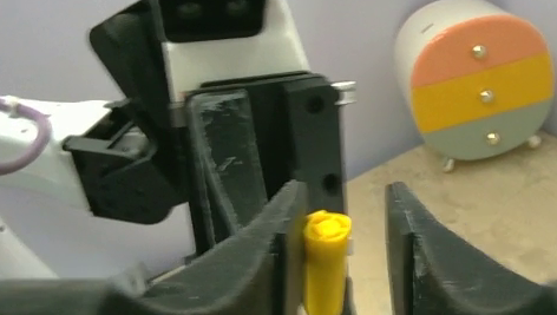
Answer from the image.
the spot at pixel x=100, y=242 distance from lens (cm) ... 84.4
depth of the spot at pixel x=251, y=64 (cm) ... 22.1
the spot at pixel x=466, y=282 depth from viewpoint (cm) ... 7.4
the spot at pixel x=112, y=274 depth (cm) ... 87.3
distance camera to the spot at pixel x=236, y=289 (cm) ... 7.4
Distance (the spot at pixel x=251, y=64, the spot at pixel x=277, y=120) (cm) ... 2.8
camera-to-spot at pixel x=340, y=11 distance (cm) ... 83.0
